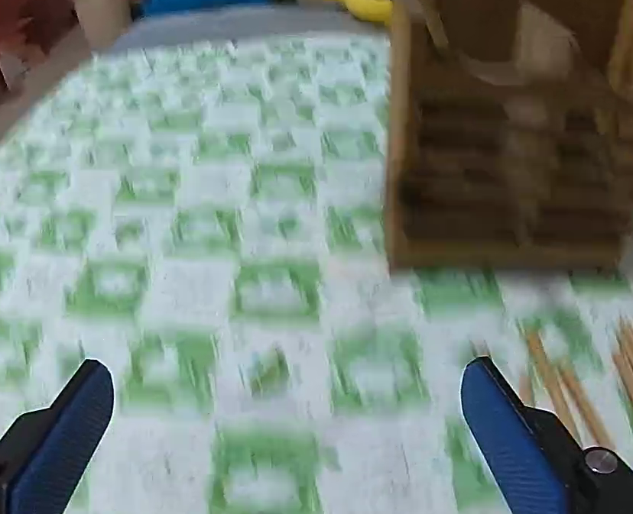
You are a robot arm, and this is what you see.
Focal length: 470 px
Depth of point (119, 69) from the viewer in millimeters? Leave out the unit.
489
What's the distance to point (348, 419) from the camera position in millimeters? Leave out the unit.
188
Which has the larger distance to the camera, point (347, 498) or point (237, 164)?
point (237, 164)
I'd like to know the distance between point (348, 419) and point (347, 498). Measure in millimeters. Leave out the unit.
35
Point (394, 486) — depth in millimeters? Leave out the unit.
166
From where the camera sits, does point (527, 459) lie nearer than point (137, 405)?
Yes.
